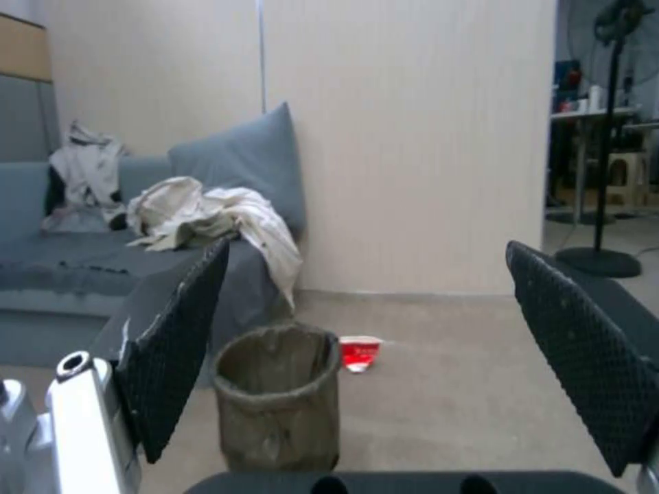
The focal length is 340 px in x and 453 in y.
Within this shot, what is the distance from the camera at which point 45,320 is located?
115.2 cm

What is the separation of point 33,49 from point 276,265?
1675 mm

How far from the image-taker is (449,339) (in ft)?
4.092

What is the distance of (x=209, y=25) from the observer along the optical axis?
5.358ft

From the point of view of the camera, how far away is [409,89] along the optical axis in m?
1.500

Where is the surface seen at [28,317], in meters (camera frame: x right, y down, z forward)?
(-1.053, 0.174, 1.167)

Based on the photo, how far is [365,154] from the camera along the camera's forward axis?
1.581 metres

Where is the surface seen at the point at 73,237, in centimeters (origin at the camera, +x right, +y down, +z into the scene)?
(-117.2, -4.5, 152.6)

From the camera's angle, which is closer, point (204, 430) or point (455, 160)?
point (204, 430)

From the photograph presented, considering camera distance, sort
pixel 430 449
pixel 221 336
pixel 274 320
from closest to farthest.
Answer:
pixel 430 449
pixel 221 336
pixel 274 320

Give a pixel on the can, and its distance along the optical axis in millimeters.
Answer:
(278,398), 531 millimeters

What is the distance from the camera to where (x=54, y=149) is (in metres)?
1.907

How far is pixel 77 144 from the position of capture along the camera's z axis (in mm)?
1752

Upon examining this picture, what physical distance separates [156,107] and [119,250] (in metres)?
0.762

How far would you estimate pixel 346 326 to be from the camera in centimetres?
137.8

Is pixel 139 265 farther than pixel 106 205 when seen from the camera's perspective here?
No

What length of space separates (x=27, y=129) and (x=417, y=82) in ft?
6.602

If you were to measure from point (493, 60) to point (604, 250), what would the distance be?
1.199m

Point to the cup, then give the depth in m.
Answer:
(360,353), 1.099 m
